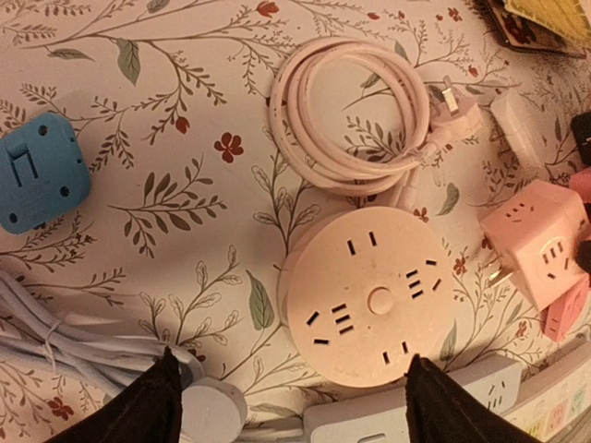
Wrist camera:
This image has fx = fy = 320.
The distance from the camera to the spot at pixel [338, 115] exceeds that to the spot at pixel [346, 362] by 4 centimeters.
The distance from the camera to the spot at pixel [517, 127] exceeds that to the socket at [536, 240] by 4 centimeters.
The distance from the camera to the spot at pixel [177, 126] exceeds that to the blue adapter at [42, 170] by 4 centimeters.
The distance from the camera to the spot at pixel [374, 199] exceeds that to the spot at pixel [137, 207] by 3 centimeters.
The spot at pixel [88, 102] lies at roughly 16 centimeters from the camera.
